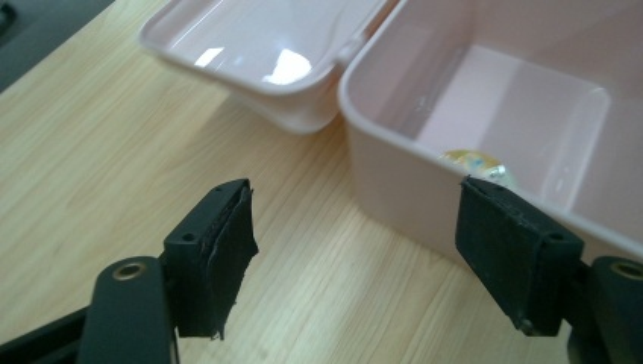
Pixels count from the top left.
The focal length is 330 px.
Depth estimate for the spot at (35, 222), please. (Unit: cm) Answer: 28.2 centimeters
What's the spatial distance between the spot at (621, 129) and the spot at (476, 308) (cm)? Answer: 18.9 centimeters
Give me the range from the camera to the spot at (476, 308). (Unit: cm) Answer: 21.9 centimeters
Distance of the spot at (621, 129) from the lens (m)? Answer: 0.260 meters
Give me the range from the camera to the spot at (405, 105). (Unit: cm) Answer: 26.2 centimeters
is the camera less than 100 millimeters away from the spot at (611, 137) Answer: no
